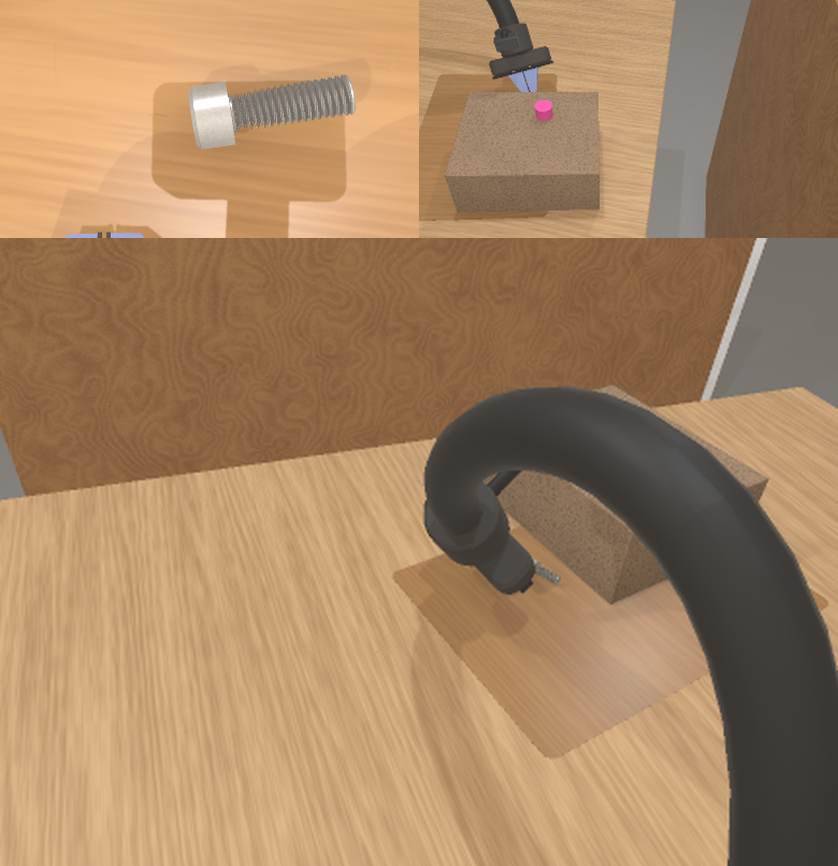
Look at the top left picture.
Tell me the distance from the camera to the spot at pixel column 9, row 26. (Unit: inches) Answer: Roughly 6.3 inches
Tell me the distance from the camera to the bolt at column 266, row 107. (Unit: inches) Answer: Roughly 5.6 inches
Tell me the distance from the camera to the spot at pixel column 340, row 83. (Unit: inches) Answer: Roughly 5.6 inches
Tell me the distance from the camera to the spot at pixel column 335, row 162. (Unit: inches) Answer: Roughly 6.0 inches
